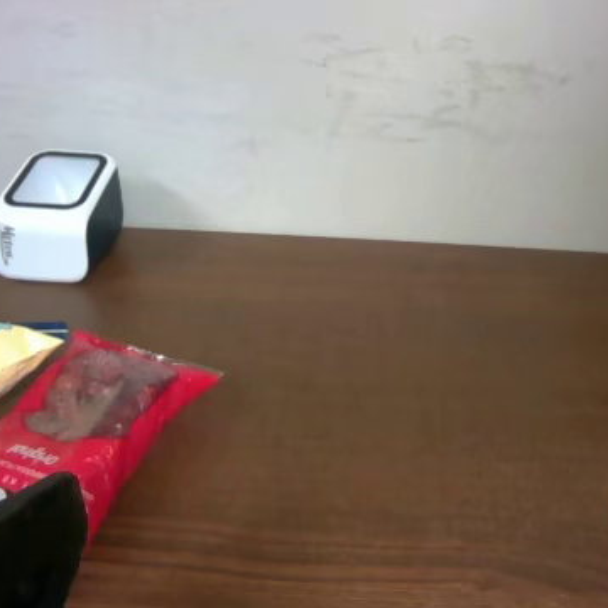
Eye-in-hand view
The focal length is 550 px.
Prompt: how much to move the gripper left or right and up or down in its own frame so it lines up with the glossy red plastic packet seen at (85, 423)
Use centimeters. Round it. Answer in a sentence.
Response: It's 15 cm to the left and 11 cm down in the gripper's frame.

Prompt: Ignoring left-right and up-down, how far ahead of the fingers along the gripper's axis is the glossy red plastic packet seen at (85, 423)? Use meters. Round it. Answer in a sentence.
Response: For the fingertips to be even with the glossy red plastic packet seen at (85, 423), the arm must advance 0.17 m.

